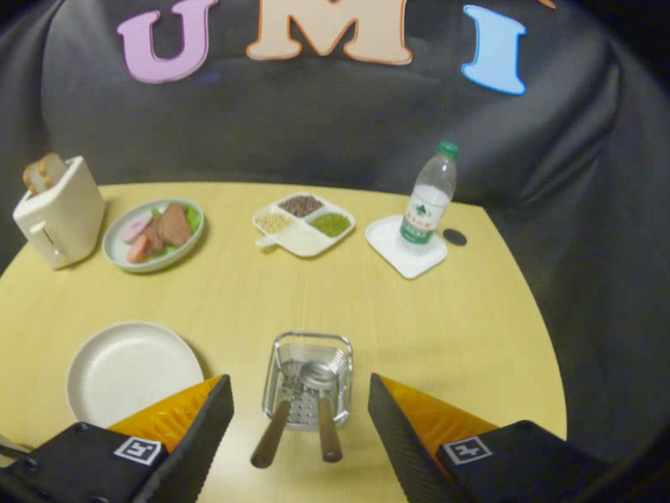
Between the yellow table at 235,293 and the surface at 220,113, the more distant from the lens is the surface at 220,113.
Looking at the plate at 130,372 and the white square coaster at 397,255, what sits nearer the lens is the plate.
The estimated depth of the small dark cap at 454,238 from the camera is 0.535 meters.
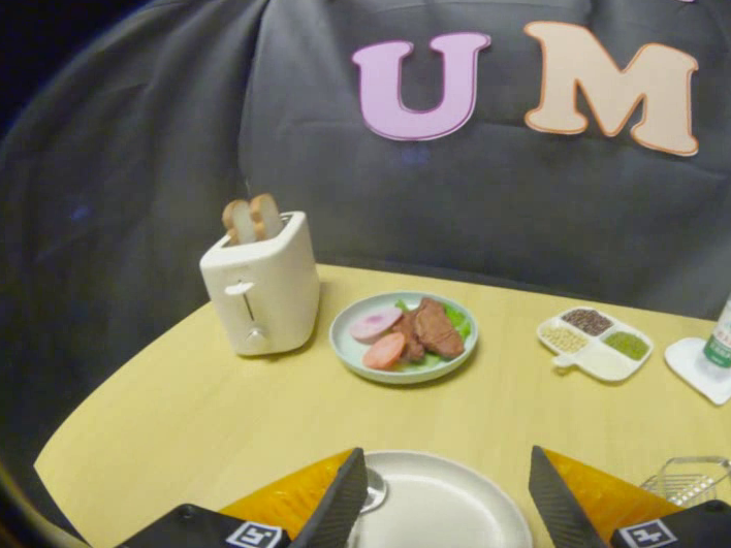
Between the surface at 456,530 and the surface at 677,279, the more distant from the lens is the surface at 677,279.
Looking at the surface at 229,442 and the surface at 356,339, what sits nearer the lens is the surface at 229,442.
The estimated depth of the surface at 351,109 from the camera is 0.648 meters.
